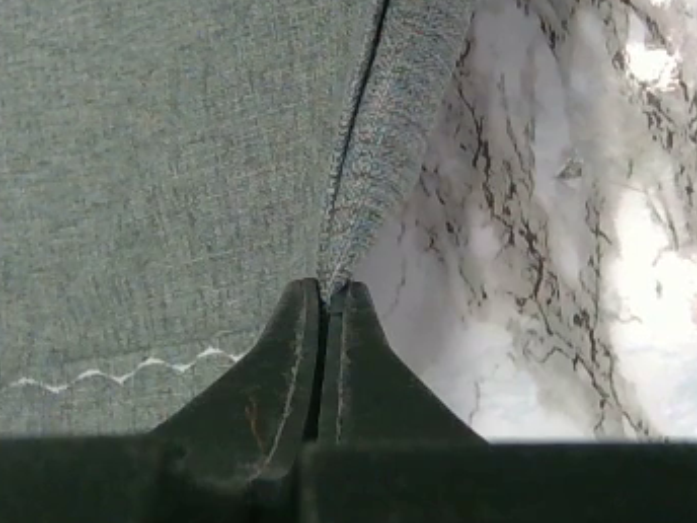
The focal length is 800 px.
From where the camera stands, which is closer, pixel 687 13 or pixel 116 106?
pixel 687 13

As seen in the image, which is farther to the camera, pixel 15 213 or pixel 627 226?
pixel 15 213

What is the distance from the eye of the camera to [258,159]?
245mm

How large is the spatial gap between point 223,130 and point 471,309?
94 millimetres

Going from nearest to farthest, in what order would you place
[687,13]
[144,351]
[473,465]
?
[473,465], [687,13], [144,351]

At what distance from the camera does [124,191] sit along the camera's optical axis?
0.266m

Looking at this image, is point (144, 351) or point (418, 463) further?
point (144, 351)

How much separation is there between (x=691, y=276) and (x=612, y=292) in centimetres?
2.1

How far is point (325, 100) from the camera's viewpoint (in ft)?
0.775

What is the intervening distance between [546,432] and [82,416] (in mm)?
151

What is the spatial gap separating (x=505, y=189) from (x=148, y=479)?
0.199 meters

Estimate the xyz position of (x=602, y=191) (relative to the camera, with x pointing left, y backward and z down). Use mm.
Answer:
(-71, -220, -20)

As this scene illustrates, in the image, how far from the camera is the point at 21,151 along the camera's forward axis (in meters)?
0.281

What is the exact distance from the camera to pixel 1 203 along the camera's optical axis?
11.24 inches

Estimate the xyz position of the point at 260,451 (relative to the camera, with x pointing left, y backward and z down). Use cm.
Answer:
(0.8, -7.6, 1.8)

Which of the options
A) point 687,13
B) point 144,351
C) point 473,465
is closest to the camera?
point 473,465

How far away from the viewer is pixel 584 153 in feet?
0.723

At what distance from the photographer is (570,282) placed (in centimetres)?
22.5

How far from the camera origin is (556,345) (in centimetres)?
22.8

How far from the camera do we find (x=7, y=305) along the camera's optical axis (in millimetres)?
287

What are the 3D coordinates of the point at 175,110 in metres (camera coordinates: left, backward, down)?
(0.056, -0.257, -0.049)

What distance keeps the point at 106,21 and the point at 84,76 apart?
0.020 meters

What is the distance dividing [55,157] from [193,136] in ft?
0.186
